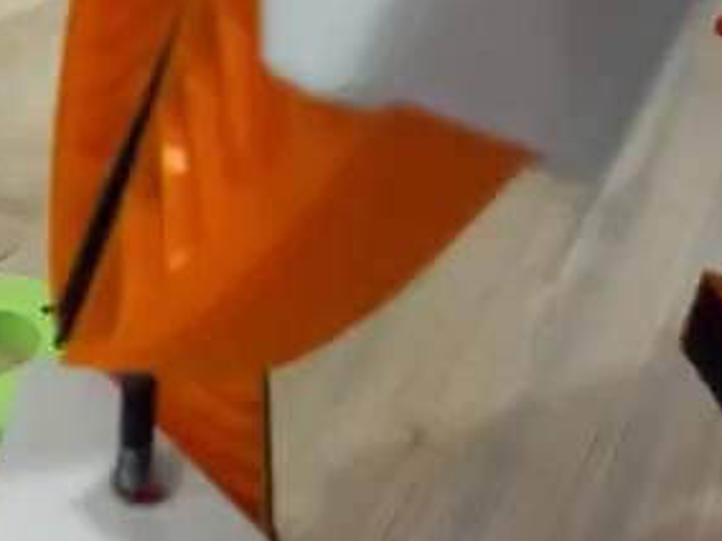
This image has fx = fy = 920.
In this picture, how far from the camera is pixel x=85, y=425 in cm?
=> 12.8 cm
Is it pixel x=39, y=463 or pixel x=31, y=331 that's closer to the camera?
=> pixel x=39, y=463
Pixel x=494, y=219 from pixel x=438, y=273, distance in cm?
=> 6.7 cm
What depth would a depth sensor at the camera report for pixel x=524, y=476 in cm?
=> 37.9 cm
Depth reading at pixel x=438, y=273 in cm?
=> 47.3 cm
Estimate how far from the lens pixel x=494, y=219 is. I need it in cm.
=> 52.3 cm
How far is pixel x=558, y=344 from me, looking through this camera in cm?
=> 44.6 cm
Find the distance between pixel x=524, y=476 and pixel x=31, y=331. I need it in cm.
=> 20.9 cm
